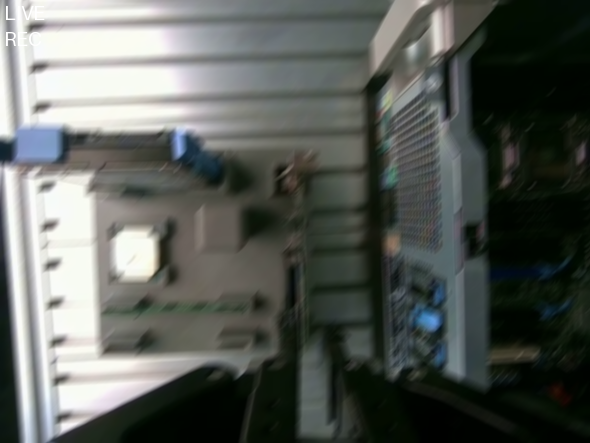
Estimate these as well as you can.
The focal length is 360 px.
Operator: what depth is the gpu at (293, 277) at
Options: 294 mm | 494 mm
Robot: 294 mm
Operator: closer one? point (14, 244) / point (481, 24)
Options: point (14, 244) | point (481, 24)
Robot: point (481, 24)
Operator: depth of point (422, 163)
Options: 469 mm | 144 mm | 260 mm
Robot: 260 mm
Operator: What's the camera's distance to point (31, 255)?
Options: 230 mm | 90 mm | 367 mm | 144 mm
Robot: 367 mm
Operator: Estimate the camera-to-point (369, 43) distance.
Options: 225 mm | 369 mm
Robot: 369 mm
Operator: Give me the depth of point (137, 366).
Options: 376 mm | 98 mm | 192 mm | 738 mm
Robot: 376 mm
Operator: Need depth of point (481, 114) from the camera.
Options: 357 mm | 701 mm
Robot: 357 mm
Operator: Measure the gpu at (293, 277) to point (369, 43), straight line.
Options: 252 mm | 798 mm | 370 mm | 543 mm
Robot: 252 mm
